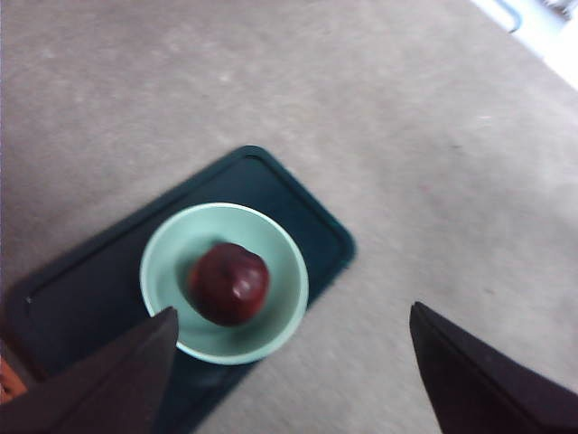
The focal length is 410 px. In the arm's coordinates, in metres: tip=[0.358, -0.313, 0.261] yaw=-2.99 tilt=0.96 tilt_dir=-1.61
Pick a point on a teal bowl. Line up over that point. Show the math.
Teal bowl: at (280, 236)
Spot straight below the gripper: (218, 420)
Gap right in the image ≈ 0.032 m
Gap up in the image ≈ 0.131 m
Image right, in the arm's axes = (cos(yaw), sin(yaw)) = (cos(-2.99), sin(-2.99)) = (-0.989, -0.151)
Image up, in the arm's axes = (-sin(yaw), cos(yaw)) = (0.151, -0.989)
Move = gap right · image right + gap up · image up = 0.032 · (-0.989, -0.151) + 0.131 · (0.151, -0.989) = (-0.012, -0.134) m
Target = tip + move = (0.358, -0.313) + (-0.012, -0.134) = (0.346, -0.447) m
Distance to move = √((-0.012)² + (-0.134)²) = 0.135 m
Lined up to begin with (within 0.02 m)? 0.135 ≥ 0.02, so no
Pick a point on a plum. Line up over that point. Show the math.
Plum: at (229, 284)
Spot straight below the gripper: (218, 420)
Gap right in the image ≈ -0.006 m (measured in the arm's xy plane; from this camera angle, the point appears right of the landing spot)
Gap up in the image ≈ 0.082 m
Image right, in the arm's axes = (cos(yaw), sin(yaw)) = (cos(-2.99), sin(-2.99)) = (-0.989, -0.151)
Image up, in the arm's axes = (-sin(yaw), cos(yaw)) = (0.151, -0.989)
Move = gap right · image right + gap up · image up = -0.006 · (-0.989, -0.151) + 0.082 · (0.151, -0.989) = (0.018, -0.080) m
Target = tip + move = (0.358, -0.313) + (0.018, -0.080) = (0.376, -0.393) m
Distance to move = √(0.018² + (-0.080)²) = 0.082 m
Lined up to begin with (within 0.02 m)? 0.082 ≥ 0.02, so no
